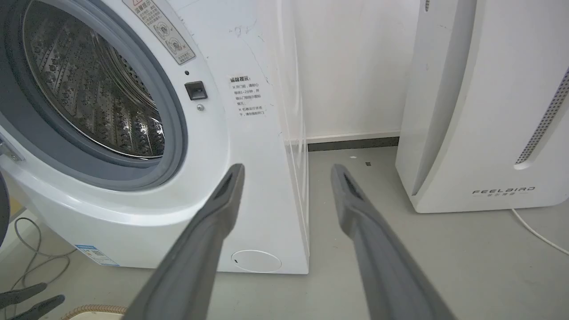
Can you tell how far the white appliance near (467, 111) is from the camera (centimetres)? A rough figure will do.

39 cm or so.

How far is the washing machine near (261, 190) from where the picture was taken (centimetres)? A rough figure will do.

The camera is 34 cm from the washing machine near (261, 190).

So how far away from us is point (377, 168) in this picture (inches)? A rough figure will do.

About 31 in from the camera.

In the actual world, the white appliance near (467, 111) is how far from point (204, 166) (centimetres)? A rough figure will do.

I get 48 cm.

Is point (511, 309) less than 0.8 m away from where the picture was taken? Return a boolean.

true

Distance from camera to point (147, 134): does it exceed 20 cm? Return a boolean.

true

